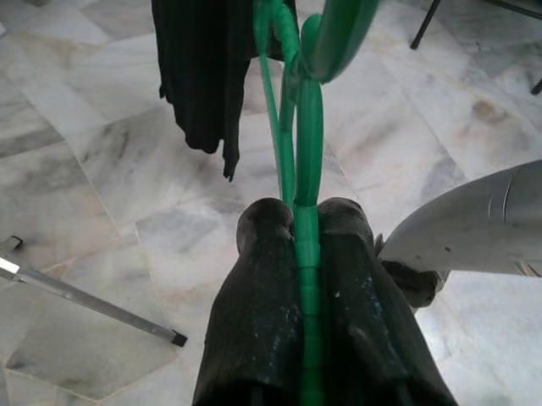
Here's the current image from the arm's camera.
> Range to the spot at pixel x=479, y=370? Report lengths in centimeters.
about 72.2 cm
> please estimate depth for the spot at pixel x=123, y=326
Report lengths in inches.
about 28.5 in
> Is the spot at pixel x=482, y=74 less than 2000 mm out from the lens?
yes
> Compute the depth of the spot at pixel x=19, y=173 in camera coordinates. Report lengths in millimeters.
about 881 mm
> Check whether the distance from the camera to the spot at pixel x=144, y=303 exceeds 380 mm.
yes
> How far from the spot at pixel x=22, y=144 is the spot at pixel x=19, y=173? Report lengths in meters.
about 0.092 m
